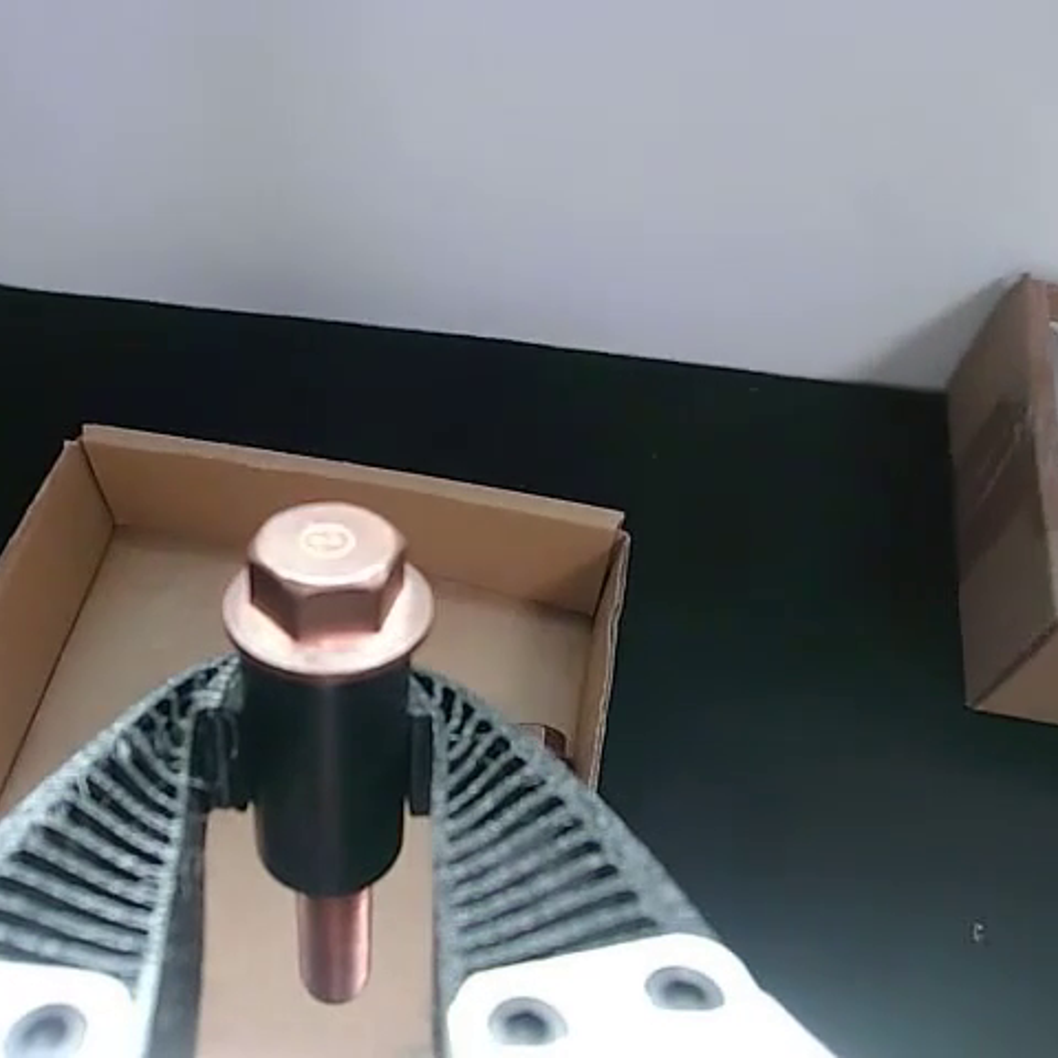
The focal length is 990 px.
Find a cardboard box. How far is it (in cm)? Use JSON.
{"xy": [1006, 386], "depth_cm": 29.0}
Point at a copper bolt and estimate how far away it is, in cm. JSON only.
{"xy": [333, 924], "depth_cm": 13.2}
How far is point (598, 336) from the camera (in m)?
0.358
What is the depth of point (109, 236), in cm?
36.7
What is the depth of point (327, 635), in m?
0.107
